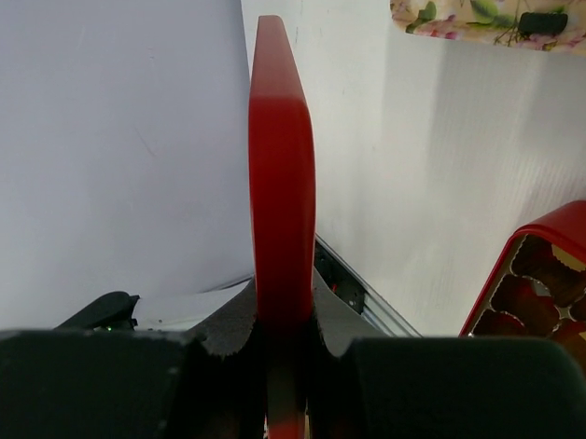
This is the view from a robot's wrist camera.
Q1. Estimate how far point <396, 14> lies from point <264, 190> in the physical scene.
A1. My estimate is 32.1 centimetres.

Q2. What is the Euclidean distance between point <523, 330> and point <301, 151>?
A2. Around 29.0 centimetres.

Q3. What's the length of the vector from point <78, 99> to point <476, 180>?
A3. The distance is about 62.5 centimetres.

Q4. I wonder if point <476, 180> is further away from the camera than point <78, 99>. Yes or no?
A4. No

Q5. Could you check if point <396, 14> is closer to the camera than 40 centimetres? Yes or no?
A5. Yes

